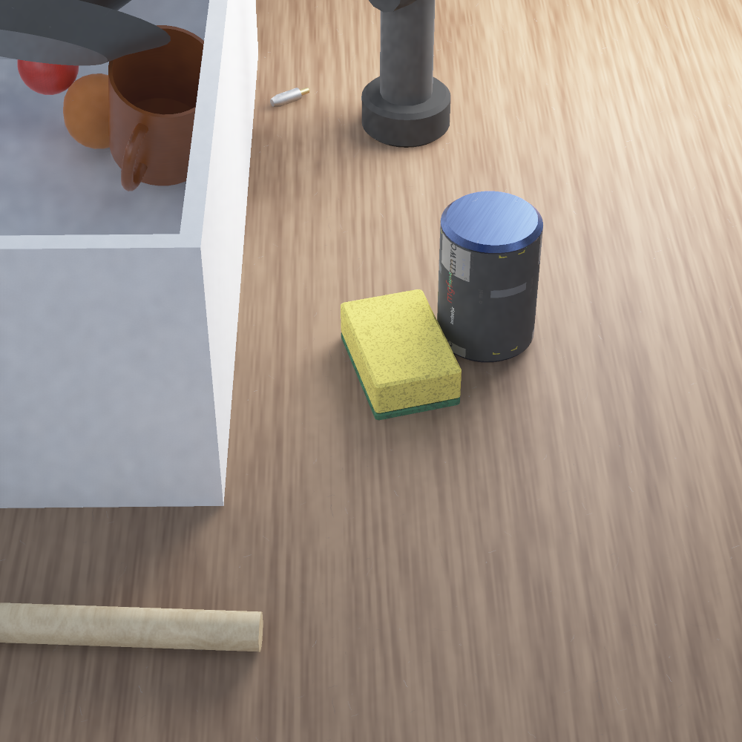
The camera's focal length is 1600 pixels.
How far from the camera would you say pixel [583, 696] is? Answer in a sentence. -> It's about 38.3 inches away.
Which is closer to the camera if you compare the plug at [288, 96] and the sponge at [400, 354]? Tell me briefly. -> the sponge
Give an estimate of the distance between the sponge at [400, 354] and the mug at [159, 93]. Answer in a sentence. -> My estimate is 14.7 inches.
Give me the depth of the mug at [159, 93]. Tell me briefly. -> About 54.2 inches.
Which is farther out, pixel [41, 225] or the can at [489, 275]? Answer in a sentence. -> It's pixel [41, 225].
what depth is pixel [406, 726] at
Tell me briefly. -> Somewhere near 37.7 inches.
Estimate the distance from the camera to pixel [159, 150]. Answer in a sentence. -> It's roughly 51.3 inches from the lens.
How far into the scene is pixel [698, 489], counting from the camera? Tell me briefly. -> 43.5 inches.
